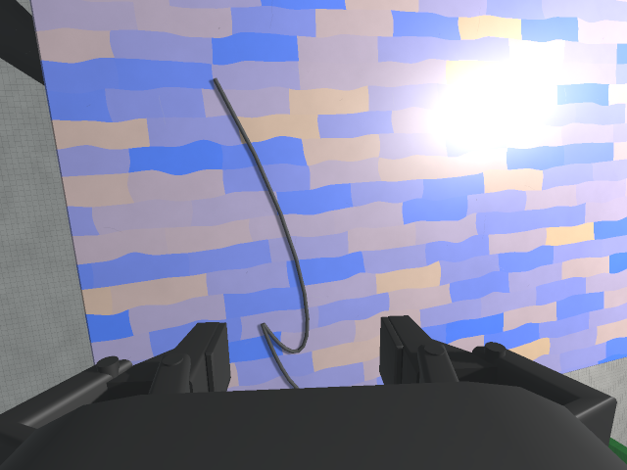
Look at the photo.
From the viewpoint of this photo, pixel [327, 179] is 0.366 metres away.
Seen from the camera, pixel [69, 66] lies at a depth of 0.299 metres.
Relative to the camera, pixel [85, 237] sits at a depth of 0.315 metres.
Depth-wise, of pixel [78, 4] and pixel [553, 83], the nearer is pixel [78, 4].
